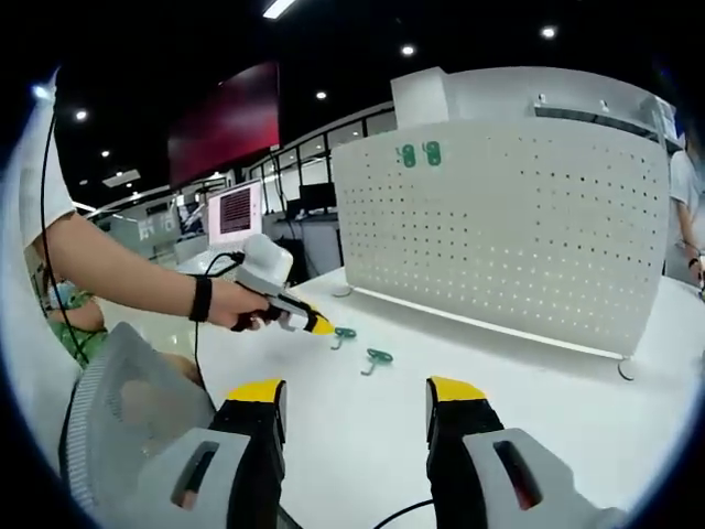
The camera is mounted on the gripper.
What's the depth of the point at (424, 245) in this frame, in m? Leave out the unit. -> 0.433
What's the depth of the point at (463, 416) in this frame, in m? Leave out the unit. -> 0.069
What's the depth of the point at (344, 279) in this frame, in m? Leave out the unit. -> 0.700
